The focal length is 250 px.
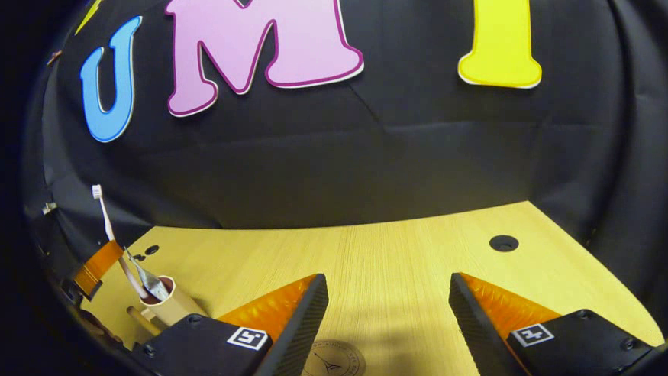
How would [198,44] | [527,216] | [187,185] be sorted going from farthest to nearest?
[187,185]
[527,216]
[198,44]

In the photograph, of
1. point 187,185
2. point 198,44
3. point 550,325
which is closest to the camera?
point 550,325

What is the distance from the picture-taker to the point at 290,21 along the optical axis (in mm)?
286

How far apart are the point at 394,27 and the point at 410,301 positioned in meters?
0.454

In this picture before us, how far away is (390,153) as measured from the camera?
0.416 metres

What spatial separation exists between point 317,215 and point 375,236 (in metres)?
0.135

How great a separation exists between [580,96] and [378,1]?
434 mm

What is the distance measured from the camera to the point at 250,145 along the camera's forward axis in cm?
42.4

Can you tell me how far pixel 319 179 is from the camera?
46.3cm

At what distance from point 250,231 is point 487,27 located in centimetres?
68.1

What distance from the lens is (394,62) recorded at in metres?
0.319

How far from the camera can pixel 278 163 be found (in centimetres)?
44.6

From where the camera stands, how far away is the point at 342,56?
31.6cm

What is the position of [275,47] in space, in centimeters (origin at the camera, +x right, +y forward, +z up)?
(-10.0, 31.2, 23.6)

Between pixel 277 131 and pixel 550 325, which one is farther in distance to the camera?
pixel 277 131

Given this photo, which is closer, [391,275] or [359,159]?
[391,275]

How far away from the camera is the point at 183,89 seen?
1.156ft

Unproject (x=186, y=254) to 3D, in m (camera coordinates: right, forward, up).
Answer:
(-0.370, 0.509, -0.184)

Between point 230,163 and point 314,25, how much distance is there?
316 millimetres

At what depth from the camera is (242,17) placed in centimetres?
28.3

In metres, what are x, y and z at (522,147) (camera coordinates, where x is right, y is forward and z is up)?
(0.357, 0.366, 0.086)

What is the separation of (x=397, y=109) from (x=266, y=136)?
22.6cm
